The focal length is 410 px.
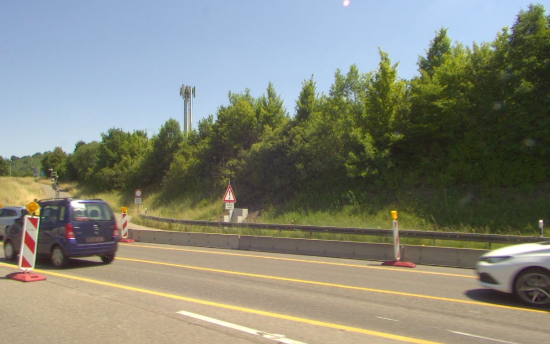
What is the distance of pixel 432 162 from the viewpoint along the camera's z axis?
83.8 feet

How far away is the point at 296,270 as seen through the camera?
10.5 meters

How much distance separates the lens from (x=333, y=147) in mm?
29493

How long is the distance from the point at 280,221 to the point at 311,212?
1997 mm

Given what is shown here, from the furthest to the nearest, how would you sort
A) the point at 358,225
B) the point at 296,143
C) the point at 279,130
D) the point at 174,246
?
the point at 279,130
the point at 296,143
the point at 358,225
the point at 174,246

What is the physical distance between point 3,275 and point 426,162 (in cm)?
2370

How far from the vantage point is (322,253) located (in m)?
14.0

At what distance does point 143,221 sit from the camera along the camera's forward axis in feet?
108

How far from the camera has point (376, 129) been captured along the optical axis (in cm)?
2934

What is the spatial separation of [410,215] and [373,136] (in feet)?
25.7

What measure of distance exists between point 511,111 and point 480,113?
2341mm

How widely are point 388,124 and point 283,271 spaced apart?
1955cm

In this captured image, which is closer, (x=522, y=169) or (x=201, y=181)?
(x=522, y=169)

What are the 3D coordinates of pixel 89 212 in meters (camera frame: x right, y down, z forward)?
(-4.31, 0.89, 9.25)

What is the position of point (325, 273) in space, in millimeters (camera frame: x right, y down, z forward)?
(1216, 2380, 10023)

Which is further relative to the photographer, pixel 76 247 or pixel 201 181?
pixel 201 181

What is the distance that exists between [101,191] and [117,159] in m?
6.08

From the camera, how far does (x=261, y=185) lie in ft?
105

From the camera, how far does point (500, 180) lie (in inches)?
869

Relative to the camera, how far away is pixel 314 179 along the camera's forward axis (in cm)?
2886

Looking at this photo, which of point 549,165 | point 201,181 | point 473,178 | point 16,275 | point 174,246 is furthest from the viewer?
point 201,181

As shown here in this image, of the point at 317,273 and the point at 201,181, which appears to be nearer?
the point at 317,273

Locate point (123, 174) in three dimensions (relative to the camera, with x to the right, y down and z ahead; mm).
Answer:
(-25228, 419, 66796)
